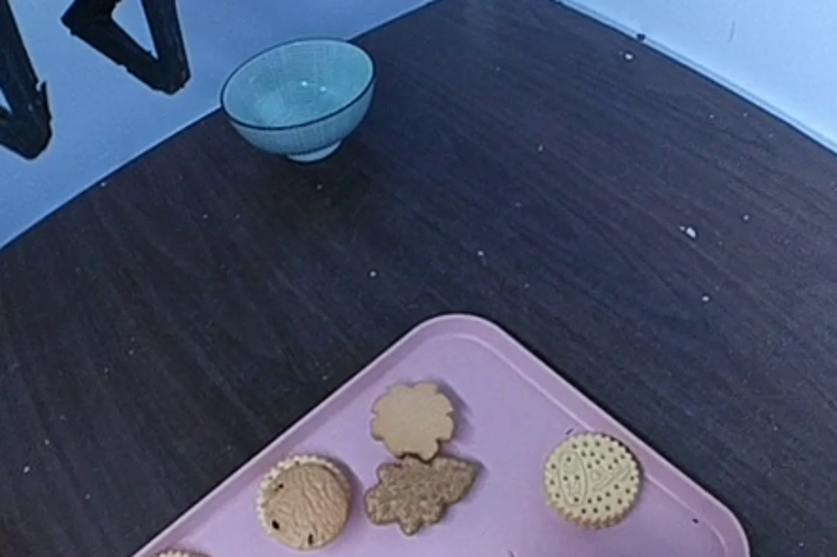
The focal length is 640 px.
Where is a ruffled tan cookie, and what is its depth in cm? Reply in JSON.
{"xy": [414, 418], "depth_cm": 31.8}
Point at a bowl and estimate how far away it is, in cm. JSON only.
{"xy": [297, 97], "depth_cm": 46.2}
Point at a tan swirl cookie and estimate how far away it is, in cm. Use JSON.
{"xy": [305, 489], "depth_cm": 28.6}
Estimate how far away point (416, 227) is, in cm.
41.9
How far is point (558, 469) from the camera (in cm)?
30.5
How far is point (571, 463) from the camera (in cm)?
30.6
